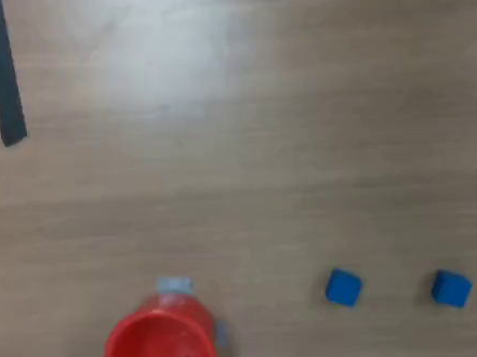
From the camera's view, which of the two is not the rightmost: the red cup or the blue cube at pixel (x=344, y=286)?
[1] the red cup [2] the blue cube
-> [1]
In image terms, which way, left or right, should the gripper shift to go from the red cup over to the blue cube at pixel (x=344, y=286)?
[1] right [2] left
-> [1]
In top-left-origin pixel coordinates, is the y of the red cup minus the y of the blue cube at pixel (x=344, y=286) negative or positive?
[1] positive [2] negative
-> [1]
